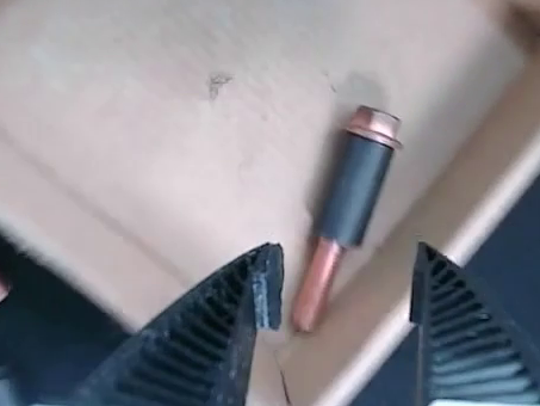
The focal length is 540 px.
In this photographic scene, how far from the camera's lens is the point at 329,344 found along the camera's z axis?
165mm

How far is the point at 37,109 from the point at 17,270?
5.4cm

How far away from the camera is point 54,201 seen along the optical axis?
0.160 metres

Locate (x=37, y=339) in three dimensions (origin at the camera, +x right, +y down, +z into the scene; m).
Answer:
(-0.076, 0.045, 0.188)

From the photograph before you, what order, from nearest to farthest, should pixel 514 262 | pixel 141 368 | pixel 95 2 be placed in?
1. pixel 141 368
2. pixel 95 2
3. pixel 514 262

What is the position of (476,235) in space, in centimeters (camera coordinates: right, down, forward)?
(5.7, 0.9, 14.7)

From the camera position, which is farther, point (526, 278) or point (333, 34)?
point (526, 278)

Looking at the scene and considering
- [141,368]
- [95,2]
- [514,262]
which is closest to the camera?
[141,368]

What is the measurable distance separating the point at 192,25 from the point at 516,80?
4.17 inches

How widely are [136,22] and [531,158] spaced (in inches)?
4.76

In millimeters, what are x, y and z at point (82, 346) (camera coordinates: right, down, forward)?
(-62, 48, 189)

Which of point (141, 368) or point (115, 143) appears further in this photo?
point (115, 143)

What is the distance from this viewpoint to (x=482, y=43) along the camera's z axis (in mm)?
169

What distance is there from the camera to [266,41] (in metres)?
0.165

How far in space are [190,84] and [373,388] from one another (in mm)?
123

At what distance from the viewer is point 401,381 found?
19.5 centimetres

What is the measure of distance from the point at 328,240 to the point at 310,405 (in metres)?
0.049

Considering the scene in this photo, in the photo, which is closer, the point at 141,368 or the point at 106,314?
the point at 141,368

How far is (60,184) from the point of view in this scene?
16.8 centimetres

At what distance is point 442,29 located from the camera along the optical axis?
166mm

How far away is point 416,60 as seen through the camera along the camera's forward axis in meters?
0.167

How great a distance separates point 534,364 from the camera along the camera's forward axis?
89 mm
